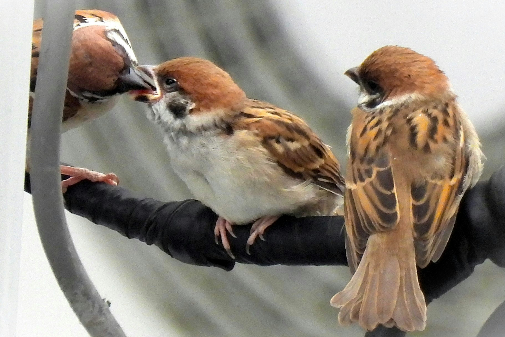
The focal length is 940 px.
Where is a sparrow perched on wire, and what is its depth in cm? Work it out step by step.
Location: (401, 185)
Opposite edges: (385, 325), (417, 53)
Apparent size = √((417 - 385)² + (325 - 53)²) = 274 px
True size ≈ 11.7 cm
Distance = focal length · true size / apparent size = 940 · 11.7 / 274 = 40.1 cm
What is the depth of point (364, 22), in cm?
47.7
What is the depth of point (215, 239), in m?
0.458
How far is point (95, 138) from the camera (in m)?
0.545
